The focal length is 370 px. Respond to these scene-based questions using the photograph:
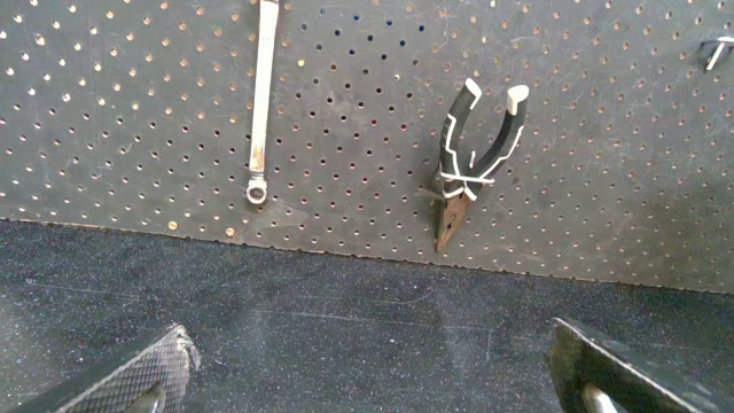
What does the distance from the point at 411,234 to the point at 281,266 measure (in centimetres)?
13.1

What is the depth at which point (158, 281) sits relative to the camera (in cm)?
31.3

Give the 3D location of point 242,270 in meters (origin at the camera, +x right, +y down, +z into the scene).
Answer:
(-0.107, 0.057, 0.341)

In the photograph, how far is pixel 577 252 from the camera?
38.3 cm

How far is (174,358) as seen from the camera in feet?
0.302

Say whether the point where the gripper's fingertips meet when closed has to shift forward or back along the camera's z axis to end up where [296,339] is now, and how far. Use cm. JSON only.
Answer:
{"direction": "forward", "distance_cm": 19.1}

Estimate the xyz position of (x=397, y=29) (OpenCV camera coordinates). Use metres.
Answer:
(0.031, -0.144, 0.298)

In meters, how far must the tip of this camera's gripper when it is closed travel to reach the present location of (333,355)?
0.200

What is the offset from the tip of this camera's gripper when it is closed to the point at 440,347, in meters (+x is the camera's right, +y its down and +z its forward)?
(0.067, 0.078, 0.207)

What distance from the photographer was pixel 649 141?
34.2 centimetres

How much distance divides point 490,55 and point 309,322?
26.6 cm

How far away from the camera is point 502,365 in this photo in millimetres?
297

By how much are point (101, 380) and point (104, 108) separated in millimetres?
316

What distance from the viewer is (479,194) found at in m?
0.357

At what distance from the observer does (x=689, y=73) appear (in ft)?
1.051

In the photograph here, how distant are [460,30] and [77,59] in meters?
0.310

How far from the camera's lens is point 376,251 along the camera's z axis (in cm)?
38.2

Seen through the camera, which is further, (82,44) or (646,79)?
(646,79)

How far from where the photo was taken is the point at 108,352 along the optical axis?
0.828 feet

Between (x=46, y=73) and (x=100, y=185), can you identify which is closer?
(x=46, y=73)

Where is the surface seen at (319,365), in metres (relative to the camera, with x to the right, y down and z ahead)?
(-0.029, 0.115, 0.271)

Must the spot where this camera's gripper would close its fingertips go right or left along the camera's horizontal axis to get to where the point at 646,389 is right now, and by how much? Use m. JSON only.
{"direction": "right", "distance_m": 0.049}

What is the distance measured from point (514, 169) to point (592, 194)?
0.281ft

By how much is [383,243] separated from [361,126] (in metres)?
0.121
